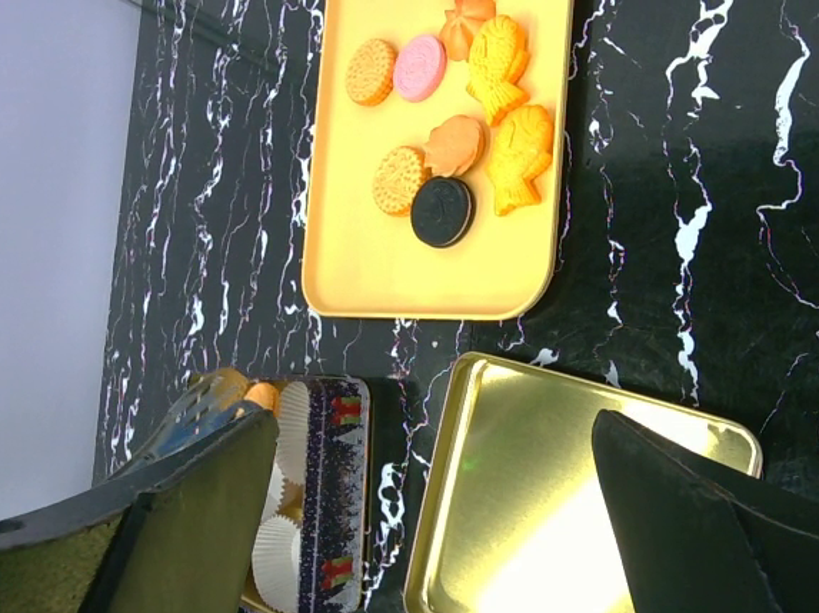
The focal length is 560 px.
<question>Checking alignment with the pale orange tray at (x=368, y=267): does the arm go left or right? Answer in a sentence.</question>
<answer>The pale orange tray at (x=368, y=267) lies to the gripper's left.</answer>
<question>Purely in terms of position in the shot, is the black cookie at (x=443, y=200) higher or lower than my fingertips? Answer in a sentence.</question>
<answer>The black cookie at (x=443, y=200) is higher in the shot.</answer>
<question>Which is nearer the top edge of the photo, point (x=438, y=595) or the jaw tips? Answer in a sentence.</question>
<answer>The jaw tips are closer to the top edge than point (x=438, y=595).</answer>
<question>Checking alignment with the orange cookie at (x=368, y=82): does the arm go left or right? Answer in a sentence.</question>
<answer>The orange cookie at (x=368, y=82) lies to the gripper's left.</answer>
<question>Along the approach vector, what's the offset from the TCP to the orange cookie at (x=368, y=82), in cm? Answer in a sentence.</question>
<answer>For the fingertips to be even with the orange cookie at (x=368, y=82), the arm must advance 33.5 cm.</answer>
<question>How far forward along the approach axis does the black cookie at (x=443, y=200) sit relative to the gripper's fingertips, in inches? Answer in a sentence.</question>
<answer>Only counting the approach direction, the black cookie at (x=443, y=200) is forward of the fingertip plane by 8.8 in.</answer>
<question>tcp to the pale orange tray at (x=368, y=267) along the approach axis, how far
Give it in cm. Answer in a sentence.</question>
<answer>The fingertips would come level with the pale orange tray at (x=368, y=267) after a forward move of 23.3 cm.</answer>
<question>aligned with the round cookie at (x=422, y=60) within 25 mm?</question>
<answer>no</answer>
